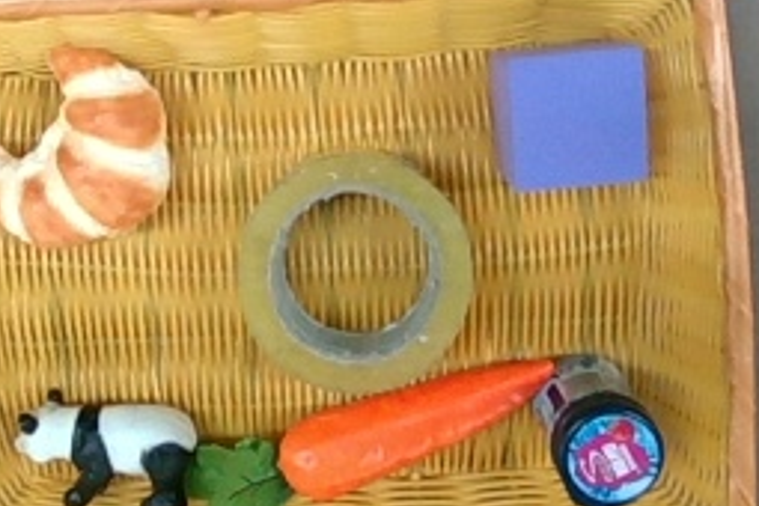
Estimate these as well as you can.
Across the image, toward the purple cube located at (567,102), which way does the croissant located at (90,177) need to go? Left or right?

right

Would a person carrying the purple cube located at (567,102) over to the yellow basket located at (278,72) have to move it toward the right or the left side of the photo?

left

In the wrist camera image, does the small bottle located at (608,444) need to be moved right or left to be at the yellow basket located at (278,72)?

left

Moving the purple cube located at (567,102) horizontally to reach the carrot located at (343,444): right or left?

left

